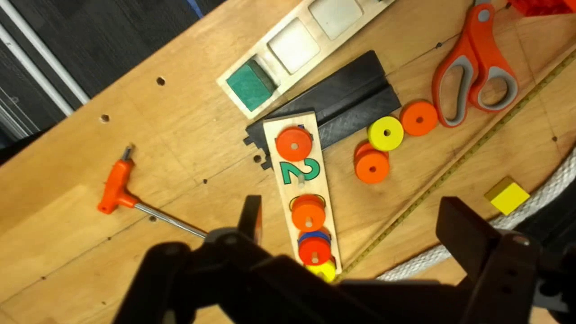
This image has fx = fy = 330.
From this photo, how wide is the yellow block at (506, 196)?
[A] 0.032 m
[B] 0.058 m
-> [A] 0.032 m
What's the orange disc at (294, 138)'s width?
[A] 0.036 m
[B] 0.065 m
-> [A] 0.036 m
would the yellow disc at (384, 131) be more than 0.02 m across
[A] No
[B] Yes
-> [B] Yes
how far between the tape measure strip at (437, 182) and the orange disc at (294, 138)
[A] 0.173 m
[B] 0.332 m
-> [A] 0.173 m
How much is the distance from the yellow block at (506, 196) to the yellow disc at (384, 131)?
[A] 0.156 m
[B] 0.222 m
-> [A] 0.156 m
